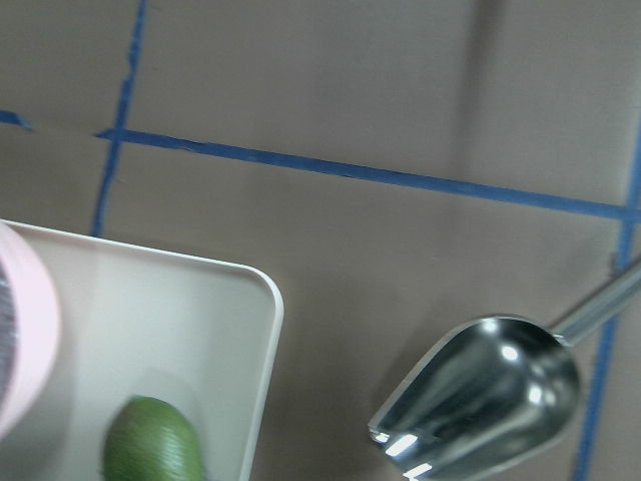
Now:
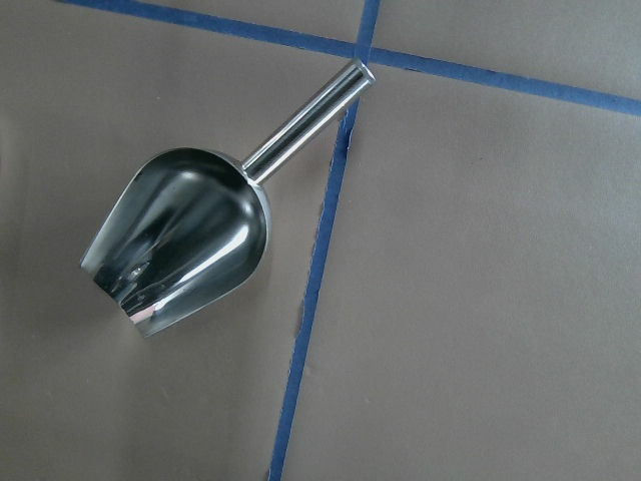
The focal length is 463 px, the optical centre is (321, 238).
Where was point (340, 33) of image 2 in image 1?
[607, 198]
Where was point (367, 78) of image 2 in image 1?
out of view
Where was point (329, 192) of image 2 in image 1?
[603, 345]
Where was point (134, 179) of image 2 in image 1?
[441, 344]
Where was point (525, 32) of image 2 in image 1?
out of view
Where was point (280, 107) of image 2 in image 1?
[553, 265]
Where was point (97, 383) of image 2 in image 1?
out of view
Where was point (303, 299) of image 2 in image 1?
[579, 451]
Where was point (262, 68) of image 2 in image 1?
[535, 230]
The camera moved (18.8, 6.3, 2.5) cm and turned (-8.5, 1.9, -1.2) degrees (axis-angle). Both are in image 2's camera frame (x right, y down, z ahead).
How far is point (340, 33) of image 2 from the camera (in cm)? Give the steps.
Same point in image 1: (607, 198)
Lens distortion: small
Without the rotation = (607, 198) rotated by (8.5, -1.9, 1.2) degrees = (594, 135)
Shift in x = 594 − 340 = 254 px
Pixels from centre = 594 − 321 = 273 px
Depth = (focal length × move right − pixels from centre × move ahead) / shift = (463 × 18.8 − 273 × 2.5) / 254 = (8704.4 − 682.5) / 254 = 8021.9 / 254 = 31.6 cm
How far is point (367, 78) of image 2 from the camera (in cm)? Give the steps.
Same point in image 1: out of view, so can't triangulate
Depth by eye ≈ 26.1 cm
